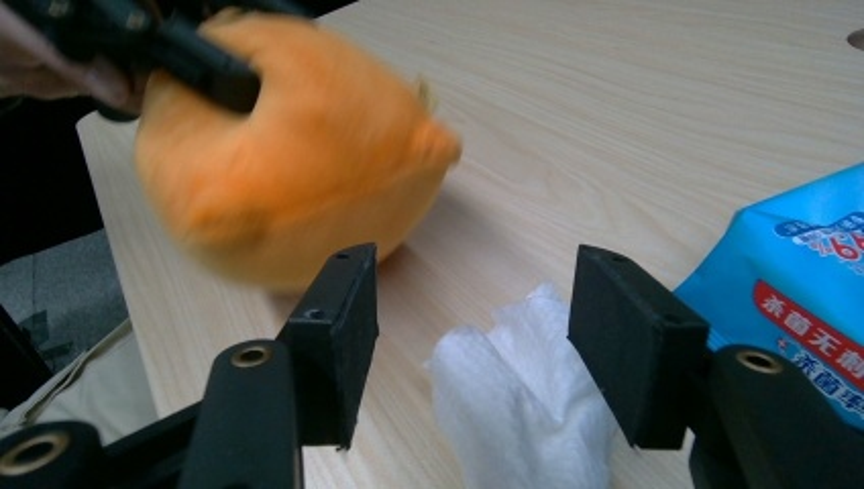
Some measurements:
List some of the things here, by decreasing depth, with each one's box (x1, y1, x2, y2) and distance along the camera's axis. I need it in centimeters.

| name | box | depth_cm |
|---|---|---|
| blue plastic package | [674, 163, 864, 430] | 13.4 |
| white tissue | [428, 283, 615, 489] | 12.1 |

